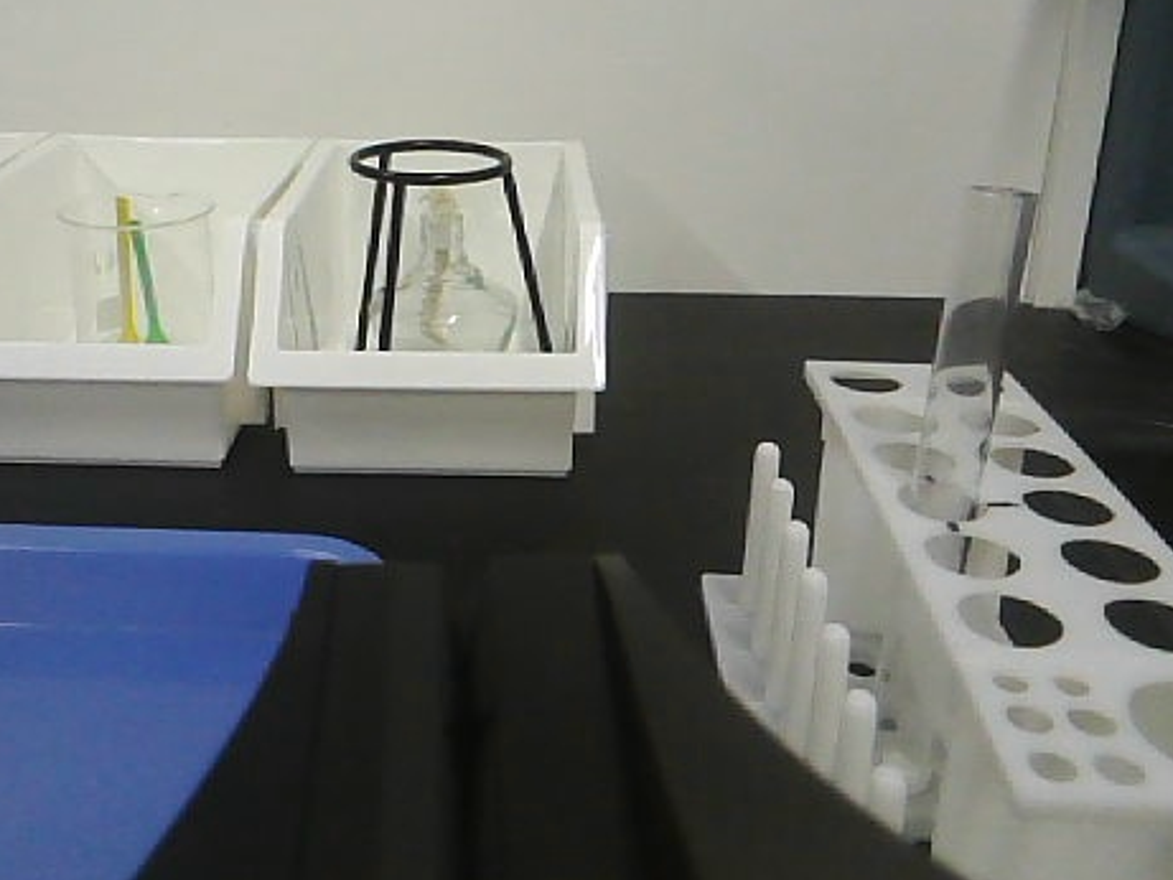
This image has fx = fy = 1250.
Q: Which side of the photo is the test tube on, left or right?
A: Right.
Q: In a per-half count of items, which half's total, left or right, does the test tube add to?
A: Right.
